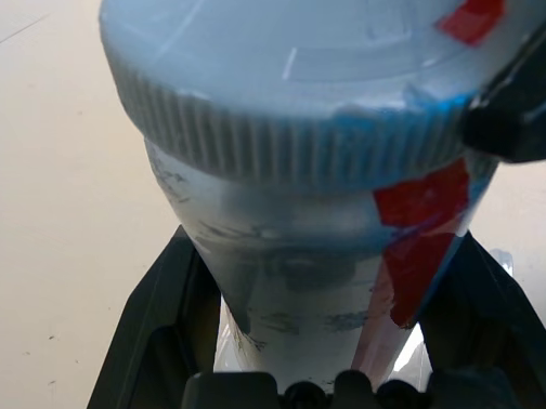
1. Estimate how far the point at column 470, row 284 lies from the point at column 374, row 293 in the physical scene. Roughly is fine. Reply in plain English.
About 2 cm apart.
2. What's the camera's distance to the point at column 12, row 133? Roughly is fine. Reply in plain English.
I'd estimate 29 cm.
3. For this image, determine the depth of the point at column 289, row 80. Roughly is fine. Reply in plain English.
Around 5 cm.
